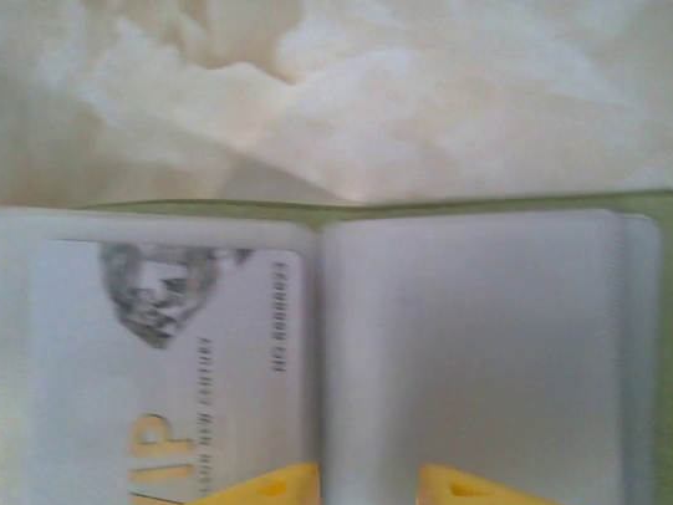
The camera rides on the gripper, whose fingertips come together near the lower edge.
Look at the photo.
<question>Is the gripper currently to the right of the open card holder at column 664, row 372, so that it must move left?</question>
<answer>No.</answer>
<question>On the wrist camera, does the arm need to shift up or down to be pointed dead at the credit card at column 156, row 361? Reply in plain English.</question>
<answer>Go up.</answer>
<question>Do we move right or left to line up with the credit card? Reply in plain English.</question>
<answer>Left, as far as I can tell.</answer>
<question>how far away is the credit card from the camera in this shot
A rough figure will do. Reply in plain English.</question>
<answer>4 inches from the camera.</answer>
